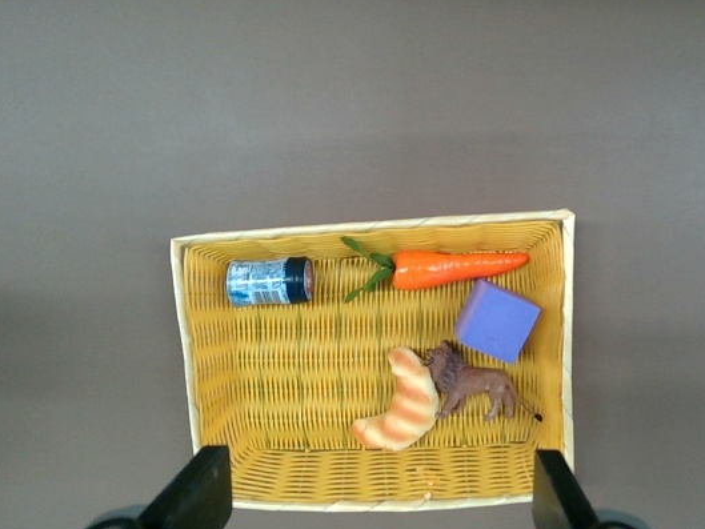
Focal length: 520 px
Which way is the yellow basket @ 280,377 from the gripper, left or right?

left

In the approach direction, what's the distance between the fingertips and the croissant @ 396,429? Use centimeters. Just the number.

36.4

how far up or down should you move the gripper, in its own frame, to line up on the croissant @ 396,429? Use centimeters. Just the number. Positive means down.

14.9

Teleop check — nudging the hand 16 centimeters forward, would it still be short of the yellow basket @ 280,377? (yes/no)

Yes.

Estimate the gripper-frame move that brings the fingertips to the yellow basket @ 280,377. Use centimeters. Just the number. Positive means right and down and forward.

(-14.2, 10.4, 39.9)

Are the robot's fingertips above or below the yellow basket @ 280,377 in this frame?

Below.

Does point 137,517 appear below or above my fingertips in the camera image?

Below.

